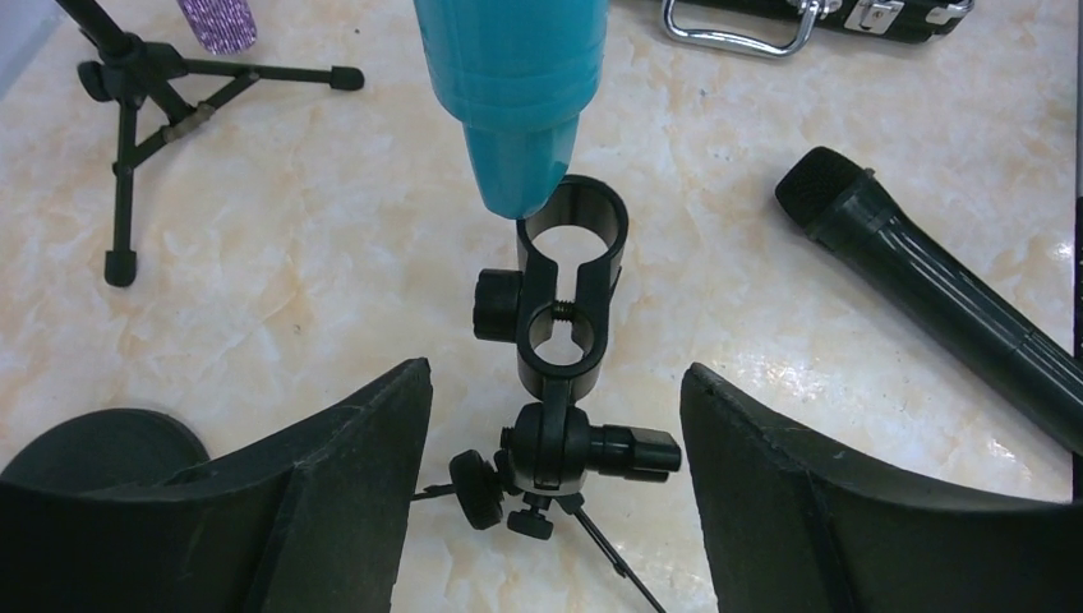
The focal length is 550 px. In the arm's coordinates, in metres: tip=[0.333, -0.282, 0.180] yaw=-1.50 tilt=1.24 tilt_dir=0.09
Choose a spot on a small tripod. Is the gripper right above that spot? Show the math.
Small tripod: at (137, 69)
Going straight down, the gripper lands at: (550, 378)
Gap right in the picture: about -0.232 m
Gap up in the picture: about 0.194 m
Picture right, in the arm's axes = (cos(yaw), sin(yaw)) = (cos(-1.50), sin(-1.50)) = (0.071, -0.997)
Picture up, in the arm's axes = (-sin(yaw), cos(yaw)) = (0.997, 0.071)
Move = gap right * picture right + gap up * picture up = -0.232 * (0.071, -0.997) + 0.194 * (0.997, 0.071) = (0.177, 0.245) m
Target = tip + move = (0.333, -0.282) + (0.177, 0.245) = (0.510, -0.037) m
Distance to move = sqrt(0.177^2 + 0.245^2) = 0.302 m
Lined up (within 0.02 m)? 0.302 >= 0.02, so no
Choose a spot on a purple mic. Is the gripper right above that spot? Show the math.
Purple mic: at (216, 31)
Going straight down, the gripper lands at: (550, 378)
Gap right in the picture: about -0.210 m
Gap up in the picture: about 0.243 m
Picture right, in the arm's axes = (cos(yaw), sin(yaw)) = (cos(-1.50), sin(-1.50)) = (0.071, -0.997)
Picture up, in the arm's axes = (-sin(yaw), cos(yaw)) = (0.997, 0.071)
Move = gap right * picture right + gap up * picture up = -0.210 * (0.071, -0.997) + 0.243 * (0.997, 0.071) = (0.227, 0.227) m
Target = tip + move = (0.333, -0.282) + (0.227, 0.227) = (0.560, -0.055) m
Distance to move = sqrt(0.227^2 + 0.227^2) = 0.321 m
Lined up (within 0.02 m)? 0.321 >= 0.02, so no
